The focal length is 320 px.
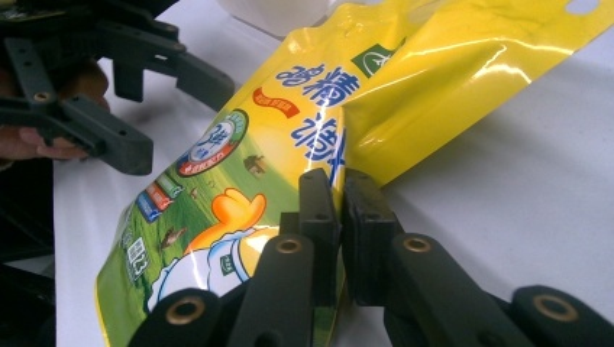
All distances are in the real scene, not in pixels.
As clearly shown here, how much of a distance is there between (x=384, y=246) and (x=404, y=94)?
4.9 centimetres

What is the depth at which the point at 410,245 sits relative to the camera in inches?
2.77

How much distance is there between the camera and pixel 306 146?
0.351ft

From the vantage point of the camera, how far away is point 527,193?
0.105 meters

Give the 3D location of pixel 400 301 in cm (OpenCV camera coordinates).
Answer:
(2.1, 2.8, 6.9)

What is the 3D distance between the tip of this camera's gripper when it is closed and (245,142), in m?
0.042

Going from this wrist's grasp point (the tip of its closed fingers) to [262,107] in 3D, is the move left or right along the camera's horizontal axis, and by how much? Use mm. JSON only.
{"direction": "left", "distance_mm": 28}

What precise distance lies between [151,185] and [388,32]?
12.6 centimetres

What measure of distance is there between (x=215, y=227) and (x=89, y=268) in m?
0.104

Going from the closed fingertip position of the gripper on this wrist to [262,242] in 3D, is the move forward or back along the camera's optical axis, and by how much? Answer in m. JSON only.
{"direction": "back", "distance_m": 0.020}

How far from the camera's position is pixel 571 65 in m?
0.125

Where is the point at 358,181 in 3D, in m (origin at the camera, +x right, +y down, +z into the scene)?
(0.016, 0.002, 0.095)

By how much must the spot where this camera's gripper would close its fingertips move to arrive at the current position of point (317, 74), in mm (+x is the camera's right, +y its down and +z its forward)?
(-4, -52, 26)

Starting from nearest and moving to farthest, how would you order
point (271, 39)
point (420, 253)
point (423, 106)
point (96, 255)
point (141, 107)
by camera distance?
point (420, 253), point (423, 106), point (96, 255), point (271, 39), point (141, 107)

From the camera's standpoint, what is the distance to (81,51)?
18.2 cm

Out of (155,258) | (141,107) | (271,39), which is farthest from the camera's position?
(141,107)

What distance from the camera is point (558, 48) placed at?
81 millimetres

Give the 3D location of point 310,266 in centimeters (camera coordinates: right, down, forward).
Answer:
(0.1, 1.8, 6.3)

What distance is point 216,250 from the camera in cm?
9.8

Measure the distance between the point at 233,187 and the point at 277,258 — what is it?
49mm

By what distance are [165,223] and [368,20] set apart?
12.8 cm

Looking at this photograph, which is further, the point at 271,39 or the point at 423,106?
the point at 271,39

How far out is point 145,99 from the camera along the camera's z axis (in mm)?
260

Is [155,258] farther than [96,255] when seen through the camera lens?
No

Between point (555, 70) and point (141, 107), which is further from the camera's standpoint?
point (141, 107)

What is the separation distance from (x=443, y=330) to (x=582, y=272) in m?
0.069

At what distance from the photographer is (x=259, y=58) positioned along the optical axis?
222 millimetres
